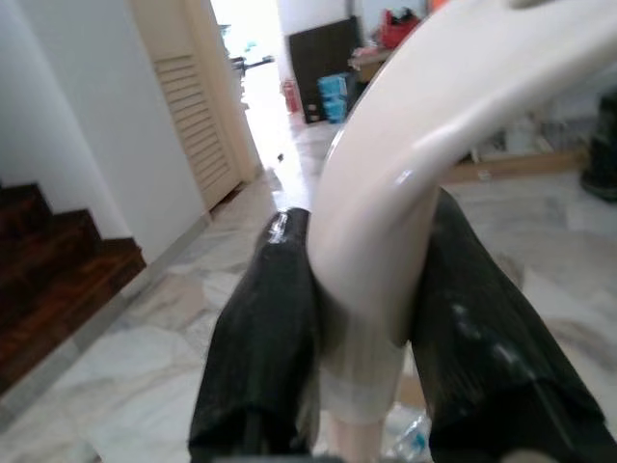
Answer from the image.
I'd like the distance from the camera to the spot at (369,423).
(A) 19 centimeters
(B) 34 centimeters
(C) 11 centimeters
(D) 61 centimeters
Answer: C
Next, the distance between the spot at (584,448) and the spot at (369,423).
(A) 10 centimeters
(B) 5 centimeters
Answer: B
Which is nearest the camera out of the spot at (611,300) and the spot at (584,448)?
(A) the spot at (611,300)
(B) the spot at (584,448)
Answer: B
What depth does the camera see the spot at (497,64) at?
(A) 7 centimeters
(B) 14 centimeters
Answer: A
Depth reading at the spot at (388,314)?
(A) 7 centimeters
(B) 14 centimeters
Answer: A
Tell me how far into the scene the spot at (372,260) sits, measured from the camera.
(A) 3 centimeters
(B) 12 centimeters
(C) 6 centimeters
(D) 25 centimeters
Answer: C
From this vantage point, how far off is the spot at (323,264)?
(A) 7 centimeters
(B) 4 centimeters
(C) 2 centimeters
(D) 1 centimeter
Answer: A
